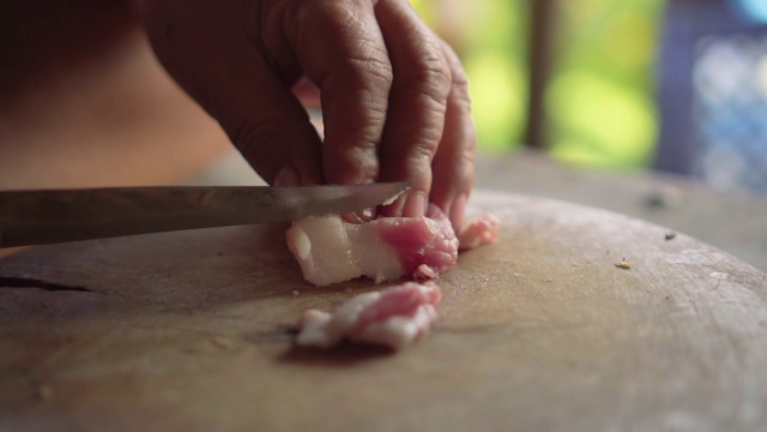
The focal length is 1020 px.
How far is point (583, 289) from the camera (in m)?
0.292
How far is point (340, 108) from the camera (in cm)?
30.8
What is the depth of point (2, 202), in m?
0.270
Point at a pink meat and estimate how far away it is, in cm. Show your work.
Location: (382, 246)
Opposite edges: (291, 251), (495, 237)
Span in pixels = sqrt((495 - 291)^2 + (251 - 237)^2) = 204 px
Physical span: about 6.0 cm
Distance = focal length * physical span / span in pixels = 1020 * 6.0 / 204 = 30.0 cm
